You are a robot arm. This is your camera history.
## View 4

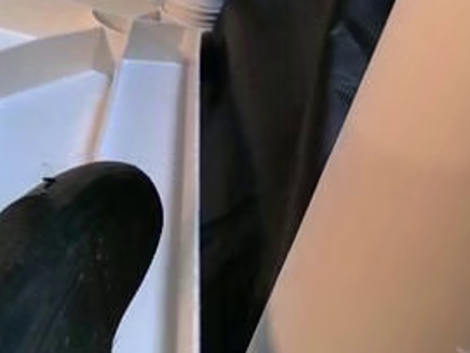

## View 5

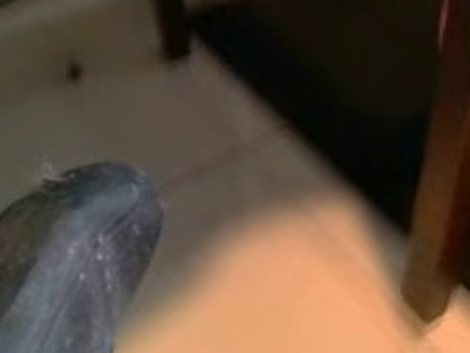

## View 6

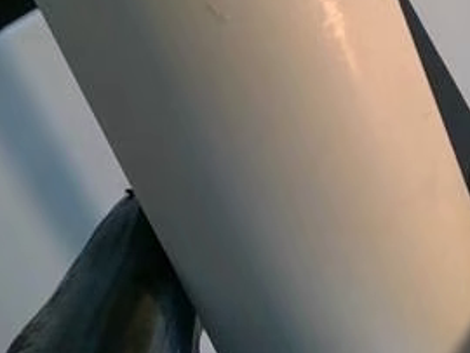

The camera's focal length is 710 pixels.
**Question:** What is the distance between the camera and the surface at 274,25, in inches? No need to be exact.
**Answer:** 2 inches

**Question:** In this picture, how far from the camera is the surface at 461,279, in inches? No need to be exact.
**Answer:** 3 inches

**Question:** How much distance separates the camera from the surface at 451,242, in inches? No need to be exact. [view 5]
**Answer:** 25 inches

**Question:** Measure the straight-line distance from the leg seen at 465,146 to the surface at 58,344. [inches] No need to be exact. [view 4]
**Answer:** 2 inches

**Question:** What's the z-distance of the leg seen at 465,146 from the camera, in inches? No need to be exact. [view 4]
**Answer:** 3 inches

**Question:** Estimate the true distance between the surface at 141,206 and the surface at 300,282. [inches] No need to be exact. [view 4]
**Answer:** 1 inch

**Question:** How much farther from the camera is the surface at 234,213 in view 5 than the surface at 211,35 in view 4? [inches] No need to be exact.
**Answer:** 9 inches

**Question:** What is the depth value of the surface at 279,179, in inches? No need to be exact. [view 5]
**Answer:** 33 inches

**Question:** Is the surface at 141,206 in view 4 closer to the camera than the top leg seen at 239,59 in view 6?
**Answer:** No

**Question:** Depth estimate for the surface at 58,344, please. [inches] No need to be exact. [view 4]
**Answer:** 3 inches

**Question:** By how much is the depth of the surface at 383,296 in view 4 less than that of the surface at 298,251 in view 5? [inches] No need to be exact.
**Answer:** 28 inches

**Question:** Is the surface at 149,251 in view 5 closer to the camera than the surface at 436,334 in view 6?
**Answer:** No

